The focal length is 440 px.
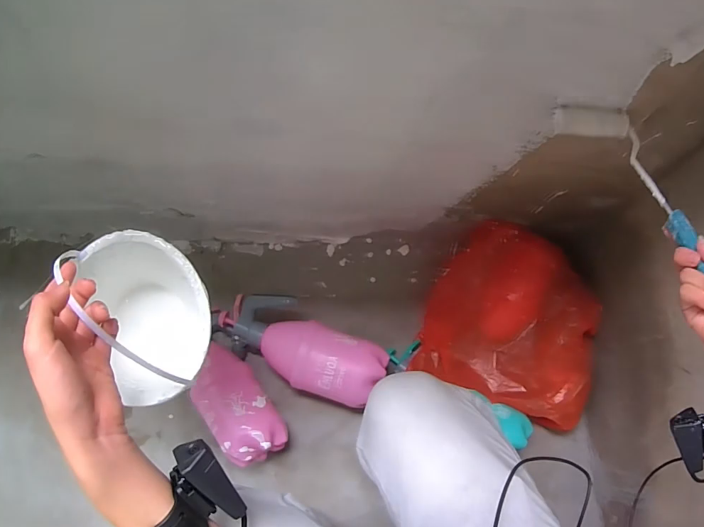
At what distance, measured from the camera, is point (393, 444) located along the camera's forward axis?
54.5 cm

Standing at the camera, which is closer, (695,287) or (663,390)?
(695,287)

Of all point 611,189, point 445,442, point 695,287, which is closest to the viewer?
point 695,287

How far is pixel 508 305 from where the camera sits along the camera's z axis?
2.589ft

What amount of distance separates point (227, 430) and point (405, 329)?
42.0 cm

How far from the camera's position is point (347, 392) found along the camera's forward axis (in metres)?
0.718

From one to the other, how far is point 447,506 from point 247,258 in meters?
0.616

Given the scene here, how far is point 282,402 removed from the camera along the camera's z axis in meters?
0.812

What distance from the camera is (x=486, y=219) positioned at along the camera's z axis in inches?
32.06

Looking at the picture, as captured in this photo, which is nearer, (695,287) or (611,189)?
(695,287)

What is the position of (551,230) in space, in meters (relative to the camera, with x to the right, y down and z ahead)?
(0.456, -0.071, 0.923)

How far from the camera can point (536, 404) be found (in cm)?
76.3

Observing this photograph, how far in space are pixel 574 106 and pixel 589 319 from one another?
0.480m

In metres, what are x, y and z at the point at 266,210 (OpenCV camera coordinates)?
(-0.155, -0.090, 0.765)

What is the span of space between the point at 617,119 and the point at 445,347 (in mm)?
520

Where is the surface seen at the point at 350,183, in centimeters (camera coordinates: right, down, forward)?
(-0.4, -12.7, 68.8)

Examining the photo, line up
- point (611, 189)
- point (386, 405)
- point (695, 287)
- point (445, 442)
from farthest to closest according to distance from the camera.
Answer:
point (611, 189), point (386, 405), point (445, 442), point (695, 287)

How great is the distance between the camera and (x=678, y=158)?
0.533 meters

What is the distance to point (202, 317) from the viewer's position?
447mm

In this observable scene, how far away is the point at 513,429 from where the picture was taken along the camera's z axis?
2.261ft

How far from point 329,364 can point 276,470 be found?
27.0 centimetres

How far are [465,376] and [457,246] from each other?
0.283 meters
